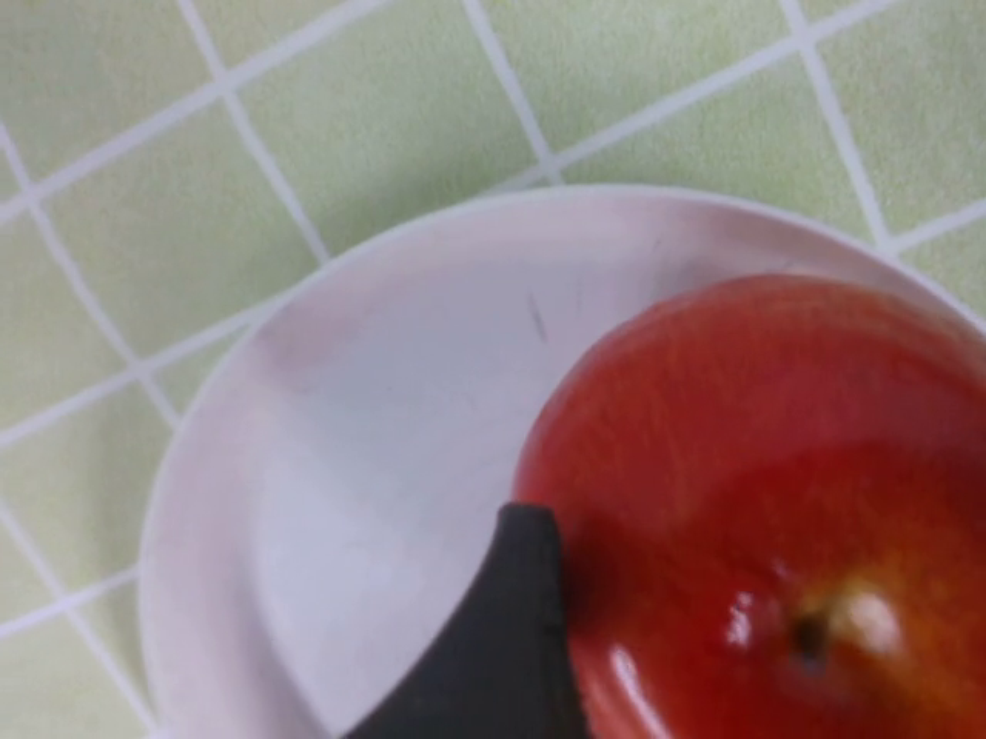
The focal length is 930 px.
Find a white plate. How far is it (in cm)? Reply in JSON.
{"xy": [333, 484], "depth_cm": 19.7}
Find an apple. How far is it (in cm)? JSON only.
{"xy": [758, 462], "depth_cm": 10.2}
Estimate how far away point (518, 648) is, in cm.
7.7
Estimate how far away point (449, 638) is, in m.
0.08
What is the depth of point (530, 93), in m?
0.17
